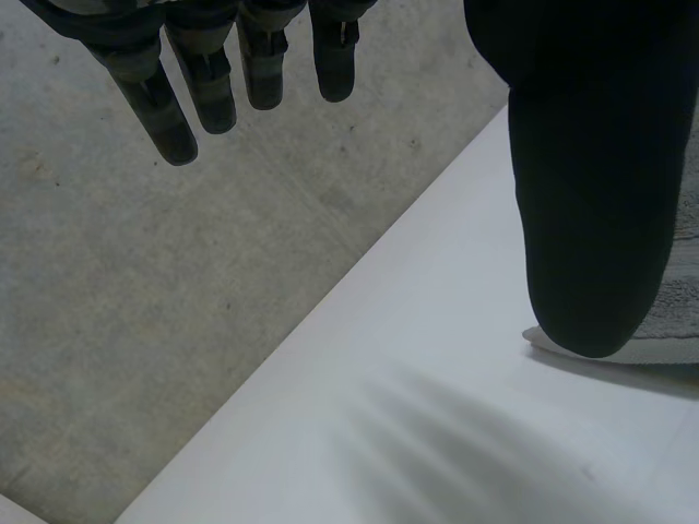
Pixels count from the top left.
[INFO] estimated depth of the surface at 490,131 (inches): 30.2
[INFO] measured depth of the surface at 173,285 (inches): 24.2
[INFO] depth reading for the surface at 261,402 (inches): 23.0
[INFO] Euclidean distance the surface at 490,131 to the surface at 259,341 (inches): 21.3
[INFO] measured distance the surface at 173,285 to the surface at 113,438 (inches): 8.9
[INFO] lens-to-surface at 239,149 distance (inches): 25.4
